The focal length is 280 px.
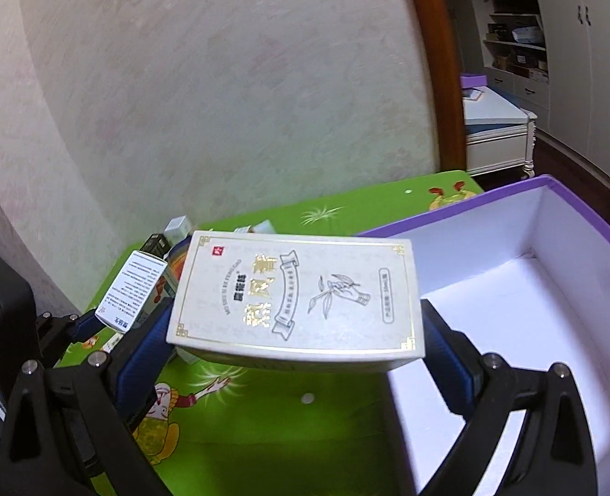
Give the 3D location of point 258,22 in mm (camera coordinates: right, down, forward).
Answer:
(-70, -349, 326)

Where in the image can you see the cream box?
(296, 298)

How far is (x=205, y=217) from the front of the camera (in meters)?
0.570

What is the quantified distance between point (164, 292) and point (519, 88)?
9.020 feet

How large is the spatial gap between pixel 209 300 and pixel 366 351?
59 mm

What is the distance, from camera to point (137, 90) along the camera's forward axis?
0.384m

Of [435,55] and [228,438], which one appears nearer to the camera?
[228,438]

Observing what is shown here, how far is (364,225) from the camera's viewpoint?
1.387 ft

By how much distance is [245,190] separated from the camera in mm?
530

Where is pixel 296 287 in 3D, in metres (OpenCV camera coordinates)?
(-0.003, 0.014, 0.102)

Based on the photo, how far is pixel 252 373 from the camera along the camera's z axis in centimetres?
28.3

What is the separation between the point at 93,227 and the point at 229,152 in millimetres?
388

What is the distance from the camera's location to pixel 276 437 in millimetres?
221

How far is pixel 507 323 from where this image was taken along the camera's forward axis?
23.0 centimetres

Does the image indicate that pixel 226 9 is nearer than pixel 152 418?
No

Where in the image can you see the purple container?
(564,303)

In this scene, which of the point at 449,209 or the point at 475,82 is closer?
the point at 449,209

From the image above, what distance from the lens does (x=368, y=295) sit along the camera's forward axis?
100 millimetres

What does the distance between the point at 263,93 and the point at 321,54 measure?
117 millimetres
